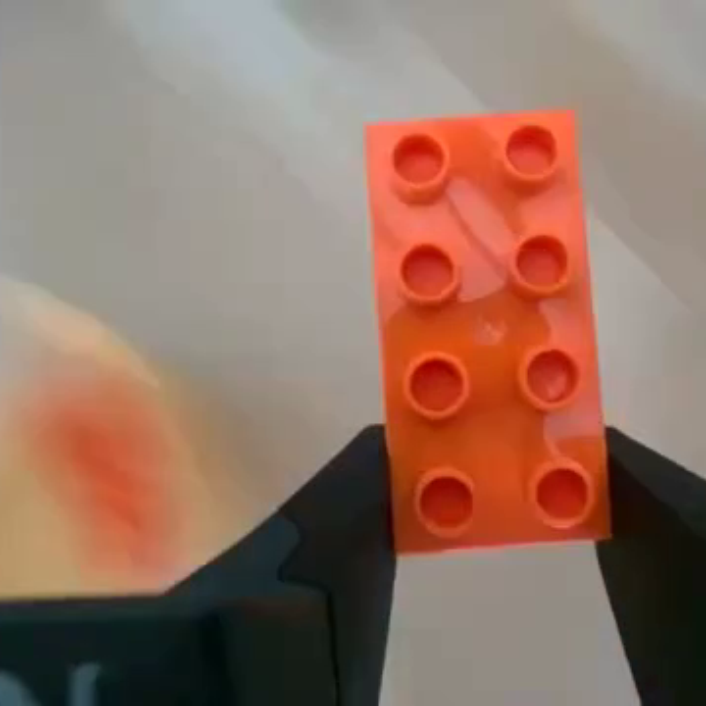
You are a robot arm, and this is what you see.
the orange-red block at (493, 312) breadth (cm):
3
the orange-red block at (493, 312) length (cm):
6
measured depth of the orange-red block at (493, 312) (cm):
9
